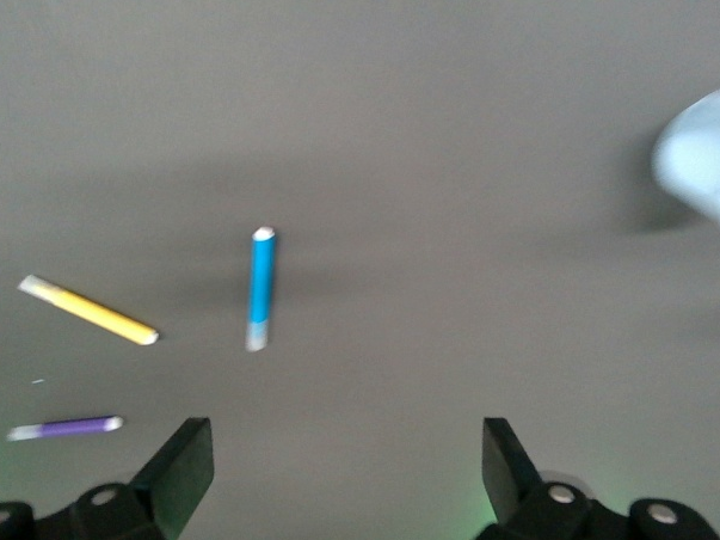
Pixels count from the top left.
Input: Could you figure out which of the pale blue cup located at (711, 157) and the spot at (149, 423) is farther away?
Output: the spot at (149, 423)
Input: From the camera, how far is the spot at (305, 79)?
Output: 35.5 cm
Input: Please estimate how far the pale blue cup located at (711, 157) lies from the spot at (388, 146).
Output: 23.2 cm
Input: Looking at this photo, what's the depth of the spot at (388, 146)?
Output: 37.7 cm
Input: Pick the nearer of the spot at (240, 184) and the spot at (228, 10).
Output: the spot at (228, 10)
